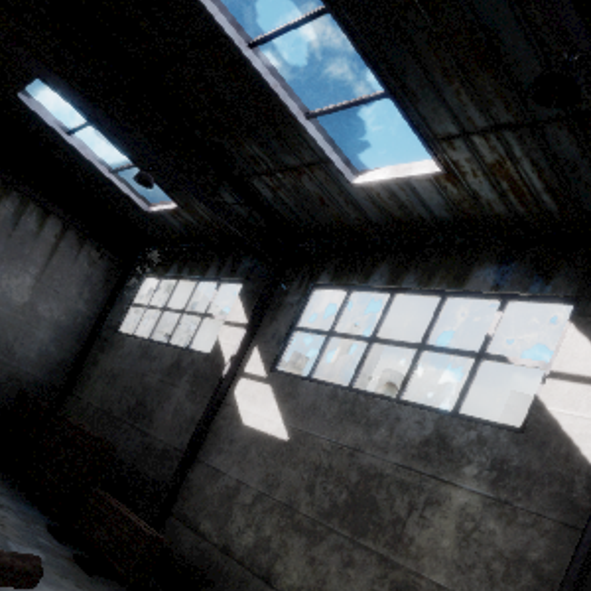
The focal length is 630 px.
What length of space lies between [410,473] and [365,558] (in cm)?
144

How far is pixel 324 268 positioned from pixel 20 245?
1011 cm

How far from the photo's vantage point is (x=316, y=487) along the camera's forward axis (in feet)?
34.7

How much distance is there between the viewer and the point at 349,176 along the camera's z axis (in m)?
11.6

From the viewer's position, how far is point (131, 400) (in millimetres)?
16340

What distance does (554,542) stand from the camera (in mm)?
7744

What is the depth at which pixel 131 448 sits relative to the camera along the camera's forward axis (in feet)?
49.7

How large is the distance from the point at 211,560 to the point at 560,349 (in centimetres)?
695

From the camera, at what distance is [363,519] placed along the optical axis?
9.62 meters

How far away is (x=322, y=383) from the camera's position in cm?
1193

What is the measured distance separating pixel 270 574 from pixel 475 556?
3.62 meters

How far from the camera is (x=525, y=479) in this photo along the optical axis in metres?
8.41

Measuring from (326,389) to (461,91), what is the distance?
211 inches

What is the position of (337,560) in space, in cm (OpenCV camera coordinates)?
(64, 414, 951)

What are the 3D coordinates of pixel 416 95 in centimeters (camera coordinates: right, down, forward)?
(151, -256, 920)

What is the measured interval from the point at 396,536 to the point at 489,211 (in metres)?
5.17

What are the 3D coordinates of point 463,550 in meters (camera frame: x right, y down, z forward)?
(2.20, 3.42, 8.37)

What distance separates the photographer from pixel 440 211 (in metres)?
11.2
